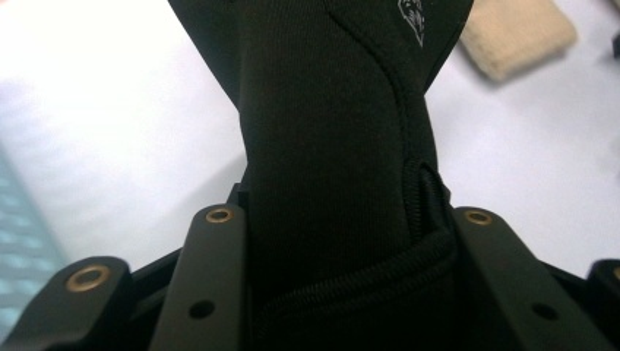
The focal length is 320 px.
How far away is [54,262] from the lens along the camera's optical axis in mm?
172

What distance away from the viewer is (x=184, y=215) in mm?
190

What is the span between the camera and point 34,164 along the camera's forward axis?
201mm

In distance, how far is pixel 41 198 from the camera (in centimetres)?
19.3

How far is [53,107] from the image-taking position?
21.5 centimetres

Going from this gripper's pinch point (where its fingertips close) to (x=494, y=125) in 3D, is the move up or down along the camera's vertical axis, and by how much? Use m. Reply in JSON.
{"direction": "up", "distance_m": 0.029}

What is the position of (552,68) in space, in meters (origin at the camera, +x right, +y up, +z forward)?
(0.172, 0.077, 0.224)

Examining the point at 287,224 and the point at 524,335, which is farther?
the point at 287,224

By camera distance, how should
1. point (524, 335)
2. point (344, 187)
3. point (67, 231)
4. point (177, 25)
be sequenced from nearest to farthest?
1. point (524, 335)
2. point (344, 187)
3. point (67, 231)
4. point (177, 25)

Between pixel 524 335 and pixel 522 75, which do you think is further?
pixel 522 75

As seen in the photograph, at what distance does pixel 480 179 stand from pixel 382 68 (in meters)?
0.15

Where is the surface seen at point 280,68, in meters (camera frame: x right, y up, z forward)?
(-0.007, 0.026, 0.077)

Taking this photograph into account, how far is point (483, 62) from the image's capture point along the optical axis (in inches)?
8.28

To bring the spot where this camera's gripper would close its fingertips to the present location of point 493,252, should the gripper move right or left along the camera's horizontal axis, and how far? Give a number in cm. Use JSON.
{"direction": "right", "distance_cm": 3.4}

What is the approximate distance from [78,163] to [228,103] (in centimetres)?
10.3

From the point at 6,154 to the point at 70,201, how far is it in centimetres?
5.8

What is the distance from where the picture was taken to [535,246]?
183 mm

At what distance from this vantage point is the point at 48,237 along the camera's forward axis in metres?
0.18

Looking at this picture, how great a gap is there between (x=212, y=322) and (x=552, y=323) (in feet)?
0.18

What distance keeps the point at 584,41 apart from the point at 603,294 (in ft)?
0.83

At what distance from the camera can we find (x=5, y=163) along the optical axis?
0.20 metres

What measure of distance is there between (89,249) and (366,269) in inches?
7.17

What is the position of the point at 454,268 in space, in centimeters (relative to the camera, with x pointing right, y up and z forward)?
(3.3, -2.1, 7.2)

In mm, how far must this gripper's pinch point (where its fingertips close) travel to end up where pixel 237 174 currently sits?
104

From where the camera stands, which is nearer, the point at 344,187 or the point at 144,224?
the point at 344,187

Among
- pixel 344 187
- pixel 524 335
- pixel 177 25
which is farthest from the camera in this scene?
pixel 177 25

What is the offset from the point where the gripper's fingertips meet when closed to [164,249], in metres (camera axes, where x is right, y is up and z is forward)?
(-0.089, -0.047, 0.076)
